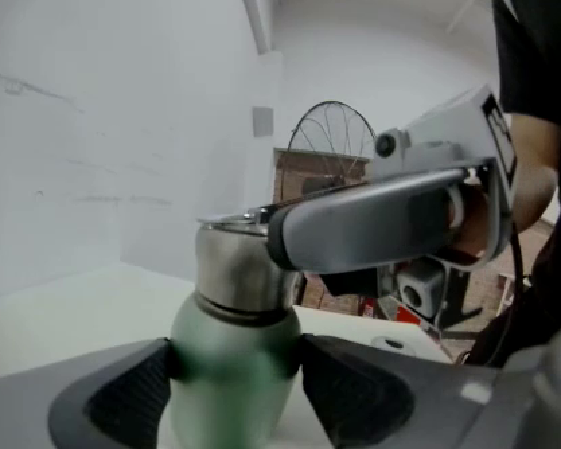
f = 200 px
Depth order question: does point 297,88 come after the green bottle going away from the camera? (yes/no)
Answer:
yes
